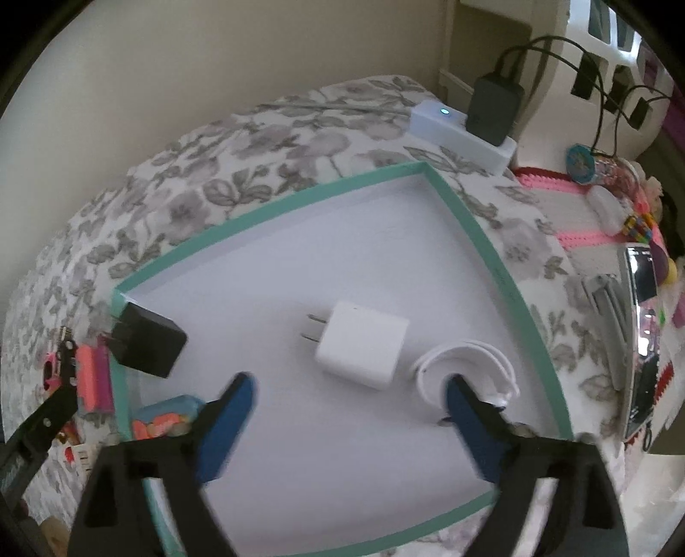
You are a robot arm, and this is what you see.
pixel of the black adapter	(494,109)
est. distance pixel (318,94) to pixel (242,145)	0.147 m.
black wall charger (x, y)	(148,341)
